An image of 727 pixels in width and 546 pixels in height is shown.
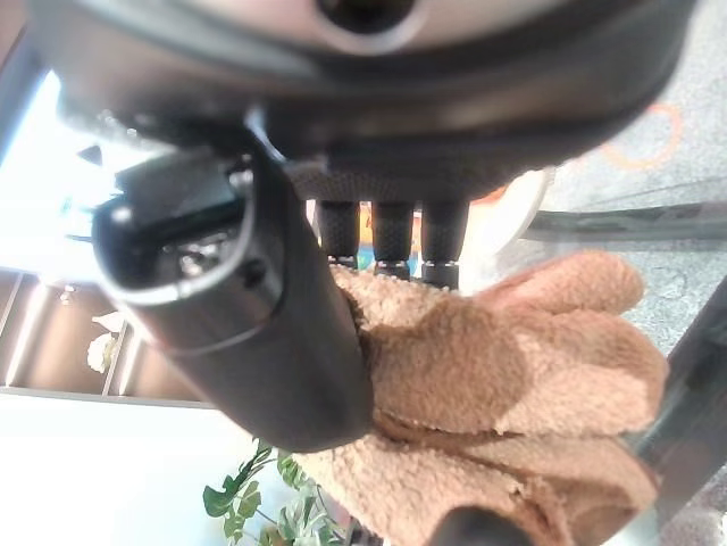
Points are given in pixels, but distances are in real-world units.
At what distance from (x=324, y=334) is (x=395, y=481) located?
0.052 metres

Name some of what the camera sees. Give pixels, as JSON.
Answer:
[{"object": "cloth", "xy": [501, 393]}]

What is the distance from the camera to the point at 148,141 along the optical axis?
0.053 m

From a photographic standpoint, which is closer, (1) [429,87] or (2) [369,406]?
(1) [429,87]

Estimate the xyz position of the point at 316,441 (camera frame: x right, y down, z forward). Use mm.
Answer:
(-11, 38, 84)

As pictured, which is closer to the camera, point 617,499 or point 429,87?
point 429,87

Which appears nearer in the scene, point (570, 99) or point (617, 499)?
point (570, 99)

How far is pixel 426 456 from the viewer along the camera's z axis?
9.6cm

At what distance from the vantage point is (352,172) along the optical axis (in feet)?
0.231

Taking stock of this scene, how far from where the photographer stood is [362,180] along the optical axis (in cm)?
7.4

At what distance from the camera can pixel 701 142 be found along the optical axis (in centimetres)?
53.9

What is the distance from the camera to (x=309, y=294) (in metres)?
0.067

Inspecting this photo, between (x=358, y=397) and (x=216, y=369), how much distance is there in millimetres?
38

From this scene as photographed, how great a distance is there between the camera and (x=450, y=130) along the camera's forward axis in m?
0.060

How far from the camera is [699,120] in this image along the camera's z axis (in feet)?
1.808

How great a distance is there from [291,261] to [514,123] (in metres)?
0.046

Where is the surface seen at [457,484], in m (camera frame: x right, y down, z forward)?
(0.025, 0.052, 0.091)
